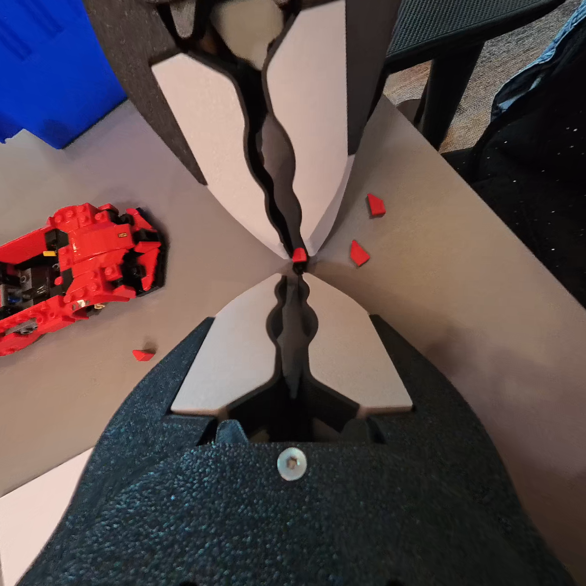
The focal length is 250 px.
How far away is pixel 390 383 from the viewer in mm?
69

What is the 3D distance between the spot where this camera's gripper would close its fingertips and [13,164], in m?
0.273

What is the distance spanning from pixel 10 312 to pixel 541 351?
0.306m

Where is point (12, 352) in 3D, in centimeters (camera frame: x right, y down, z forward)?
(-18.2, 3.9, 16.0)

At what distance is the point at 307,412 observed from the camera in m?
0.130

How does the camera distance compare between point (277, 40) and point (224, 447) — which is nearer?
point (224, 447)

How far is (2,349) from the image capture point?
153 millimetres

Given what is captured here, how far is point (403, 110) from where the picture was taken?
99.2cm

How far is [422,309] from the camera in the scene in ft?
0.443

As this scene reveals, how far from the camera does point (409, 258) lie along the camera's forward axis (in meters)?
0.143

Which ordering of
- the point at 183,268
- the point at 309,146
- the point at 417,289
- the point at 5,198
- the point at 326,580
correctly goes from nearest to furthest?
the point at 326,580 < the point at 309,146 < the point at 417,289 < the point at 183,268 < the point at 5,198

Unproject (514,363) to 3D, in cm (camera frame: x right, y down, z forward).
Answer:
(11.0, 3.5, 12.2)

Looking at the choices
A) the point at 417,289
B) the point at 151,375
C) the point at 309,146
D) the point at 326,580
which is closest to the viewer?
the point at 326,580

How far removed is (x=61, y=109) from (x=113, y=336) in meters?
0.184

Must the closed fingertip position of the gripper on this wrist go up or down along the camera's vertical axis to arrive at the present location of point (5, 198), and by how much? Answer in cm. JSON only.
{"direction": "up", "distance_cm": 7.0}

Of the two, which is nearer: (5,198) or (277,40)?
(277,40)

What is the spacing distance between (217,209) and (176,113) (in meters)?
0.081

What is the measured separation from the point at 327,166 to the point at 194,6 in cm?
6.1

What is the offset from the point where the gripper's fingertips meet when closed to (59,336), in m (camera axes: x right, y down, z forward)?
(-0.154, 0.037, 0.019)

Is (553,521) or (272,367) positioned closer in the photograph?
(272,367)

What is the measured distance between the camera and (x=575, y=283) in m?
0.154

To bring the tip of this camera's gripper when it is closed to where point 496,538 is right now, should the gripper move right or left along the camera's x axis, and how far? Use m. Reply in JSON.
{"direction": "right", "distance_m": 0.033}

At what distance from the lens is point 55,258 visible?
17.6 cm

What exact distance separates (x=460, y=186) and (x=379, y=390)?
0.146 metres

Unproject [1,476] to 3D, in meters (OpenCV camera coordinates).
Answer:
(-0.171, 0.107, 0.144)

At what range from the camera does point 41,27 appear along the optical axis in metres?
0.154

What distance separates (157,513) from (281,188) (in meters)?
0.167
